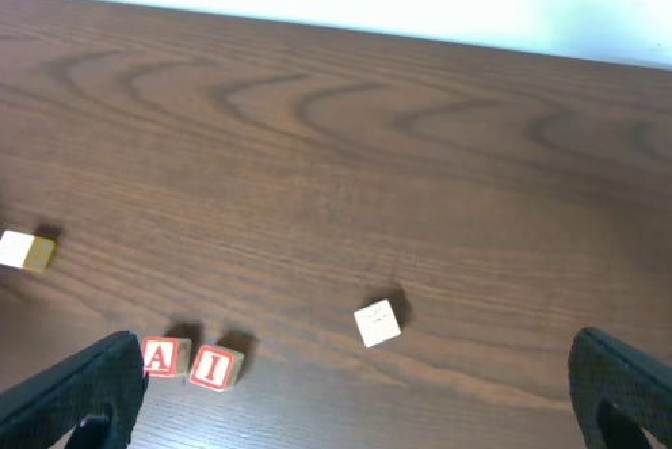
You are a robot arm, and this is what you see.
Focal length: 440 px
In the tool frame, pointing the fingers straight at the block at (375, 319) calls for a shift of 2 cm to the right and 17 cm down.
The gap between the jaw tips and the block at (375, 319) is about 28 cm.
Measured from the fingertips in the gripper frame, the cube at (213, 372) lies 11 cm to the left, 20 cm down and 20 cm forward.
